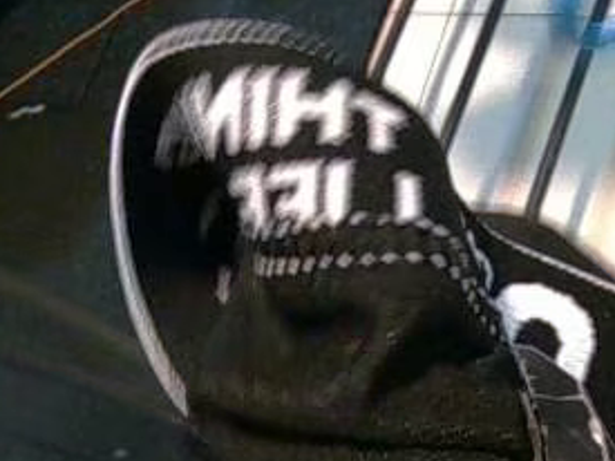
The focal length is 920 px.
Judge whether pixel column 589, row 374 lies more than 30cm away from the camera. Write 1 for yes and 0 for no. 0
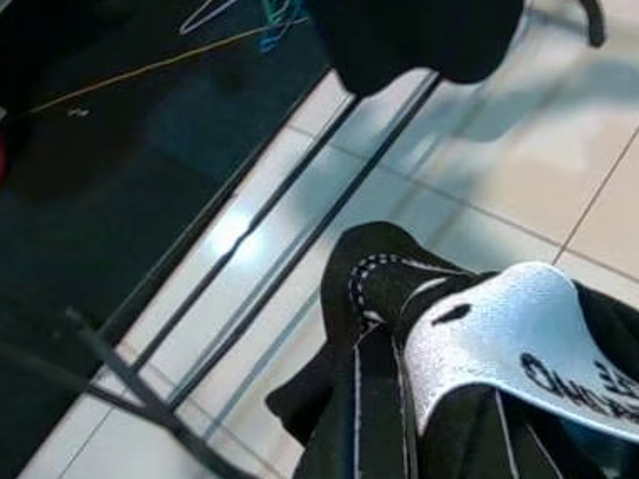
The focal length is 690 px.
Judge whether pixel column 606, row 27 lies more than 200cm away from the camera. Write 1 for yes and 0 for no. 0
